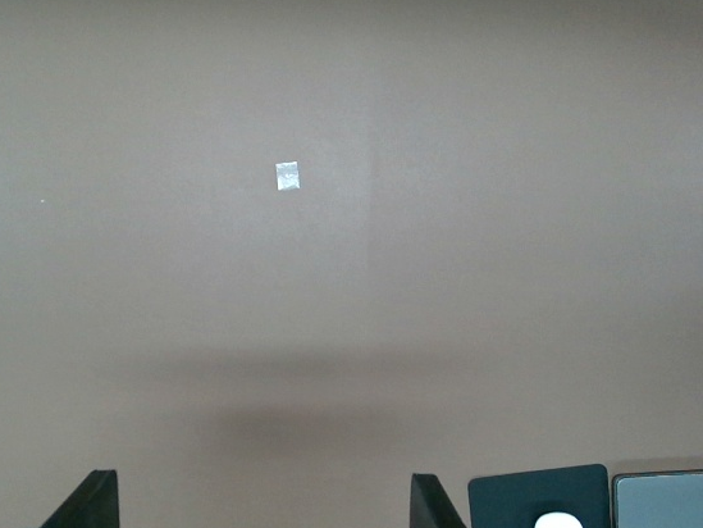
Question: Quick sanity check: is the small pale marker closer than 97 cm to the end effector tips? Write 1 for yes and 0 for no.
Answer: 1

